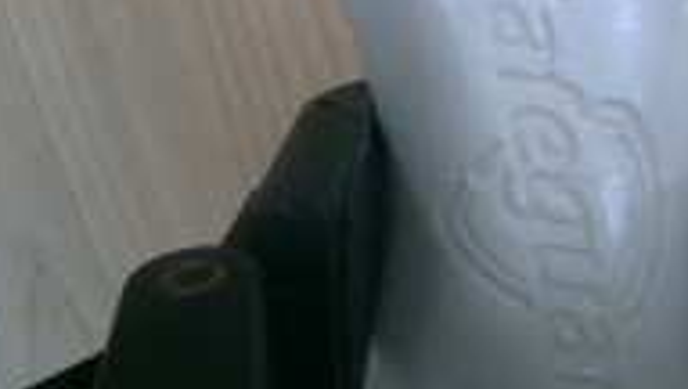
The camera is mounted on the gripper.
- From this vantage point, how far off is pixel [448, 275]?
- 8.0 cm.
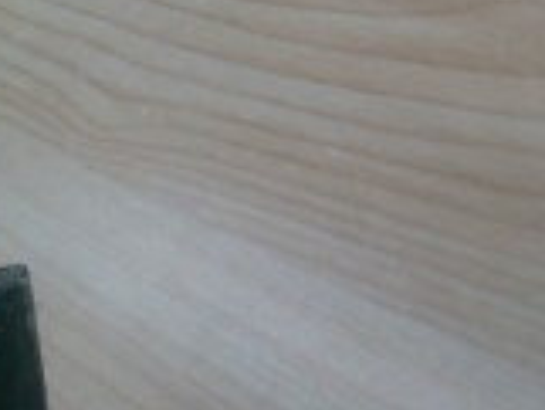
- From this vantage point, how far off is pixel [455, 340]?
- 12.4 cm.
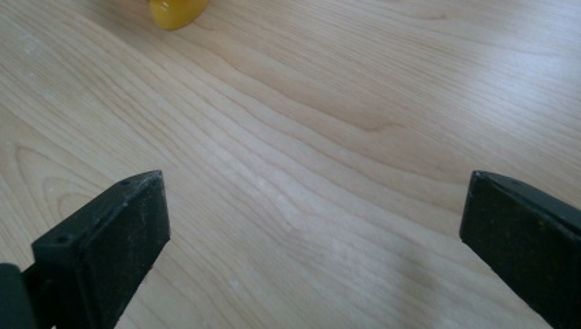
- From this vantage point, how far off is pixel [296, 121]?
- 15.5 cm.
